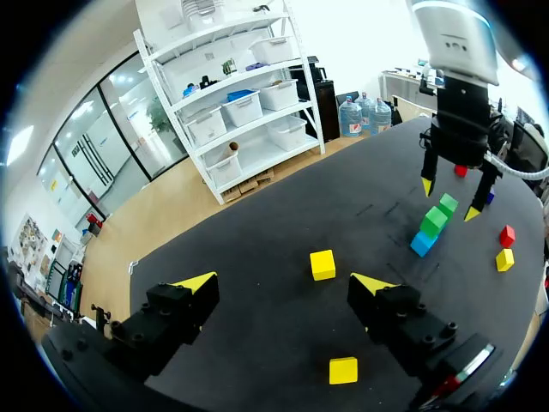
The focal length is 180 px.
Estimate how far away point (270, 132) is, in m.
1.621
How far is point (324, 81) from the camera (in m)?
1.380
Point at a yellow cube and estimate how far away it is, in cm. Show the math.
Location: (322, 265)
Edges: (311, 267), (334, 263)
Span in the image = √((334 − 311)² + (267 − 263)²) = 23 px
Actual span ≈ 3.0 cm
Depth = focal length × actual span / span in the image = 180 × 3.0 / 23 = 23.5 cm
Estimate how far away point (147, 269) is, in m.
0.312
